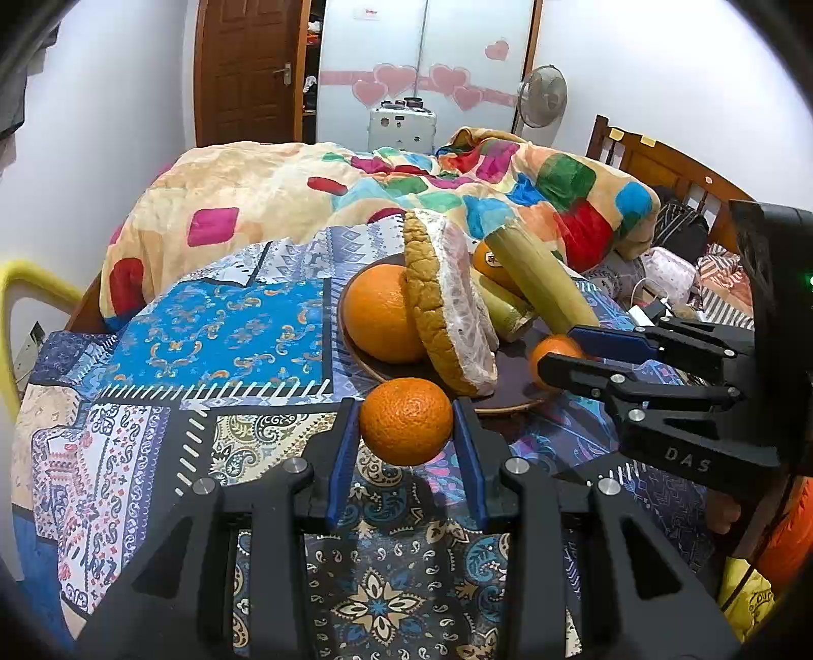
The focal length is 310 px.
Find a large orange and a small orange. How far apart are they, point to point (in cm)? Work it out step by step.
Large orange: at (379, 324), depth ≈ 17.6 cm
Small orange: at (405, 418), depth ≈ 10.6 cm
Gap in the image plane ≈ 3.7 cm
Depth gap = 17.6 − 10.6 = 7.0 cm
Distance = √(gap in the image plane² + depth gap²) = √(3.7² + 7.0²) = 7.9 cm
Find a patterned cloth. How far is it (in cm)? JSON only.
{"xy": [224, 198], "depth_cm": 46.5}
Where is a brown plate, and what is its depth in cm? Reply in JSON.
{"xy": [514, 393], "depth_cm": 18.5}
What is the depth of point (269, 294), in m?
0.25
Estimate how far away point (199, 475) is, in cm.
13.4
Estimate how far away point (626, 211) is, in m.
0.51
